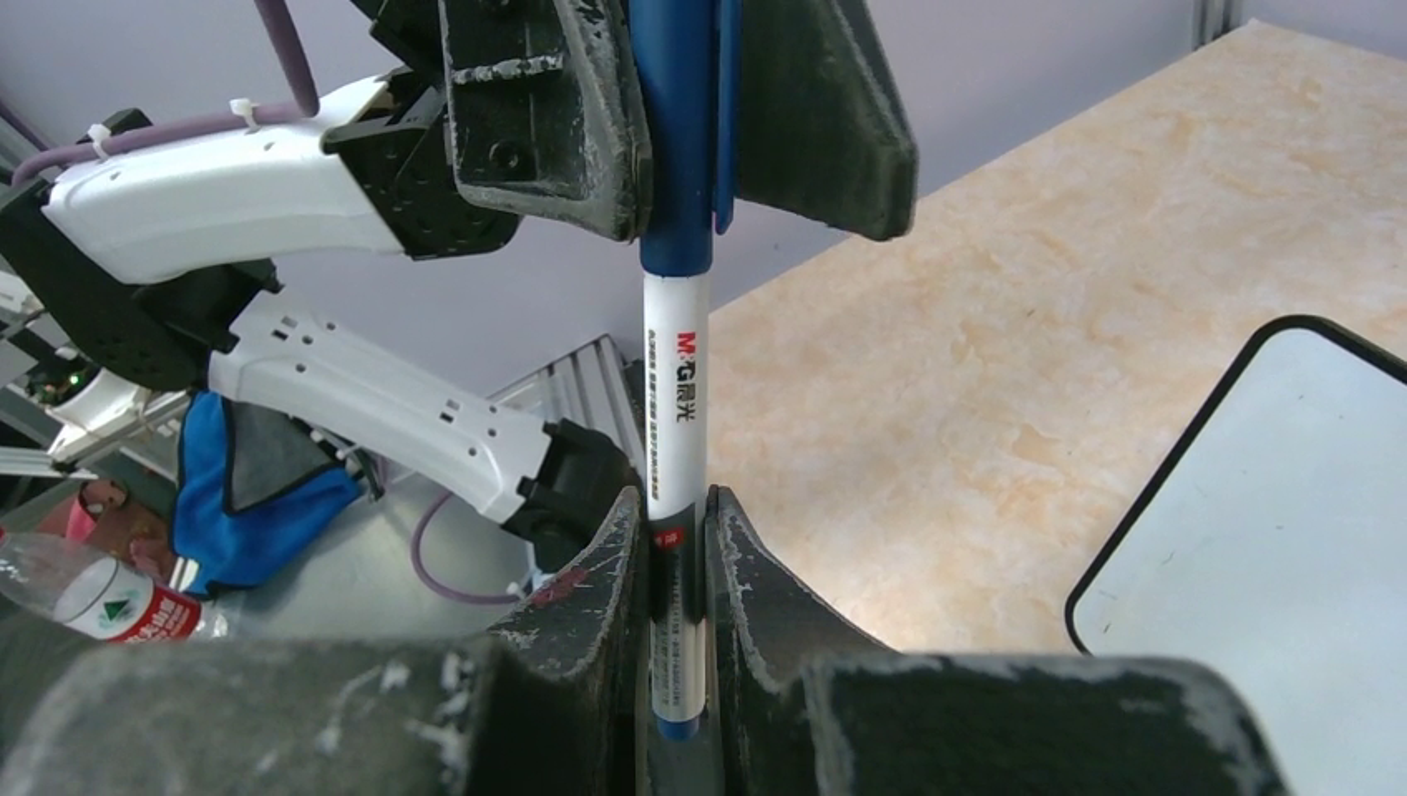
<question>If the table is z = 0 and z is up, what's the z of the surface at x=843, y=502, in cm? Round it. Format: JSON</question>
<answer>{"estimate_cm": 0}</answer>
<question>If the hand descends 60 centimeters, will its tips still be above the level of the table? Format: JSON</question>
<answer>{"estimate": false}</answer>
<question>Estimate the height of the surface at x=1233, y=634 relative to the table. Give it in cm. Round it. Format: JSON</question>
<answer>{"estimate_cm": 9}</answer>
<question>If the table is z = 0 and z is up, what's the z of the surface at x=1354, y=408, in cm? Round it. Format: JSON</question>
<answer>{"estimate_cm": 18}</answer>
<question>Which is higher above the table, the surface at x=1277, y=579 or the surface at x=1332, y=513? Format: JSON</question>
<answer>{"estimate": "surface at x=1332, y=513"}</answer>
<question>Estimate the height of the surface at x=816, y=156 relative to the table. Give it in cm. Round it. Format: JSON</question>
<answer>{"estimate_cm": 40}</answer>
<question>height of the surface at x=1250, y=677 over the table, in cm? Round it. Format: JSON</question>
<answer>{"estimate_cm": 8}</answer>
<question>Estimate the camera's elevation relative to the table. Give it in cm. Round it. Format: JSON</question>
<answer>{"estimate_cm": 46}</answer>
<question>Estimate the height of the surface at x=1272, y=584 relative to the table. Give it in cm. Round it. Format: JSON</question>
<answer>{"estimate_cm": 12}</answer>
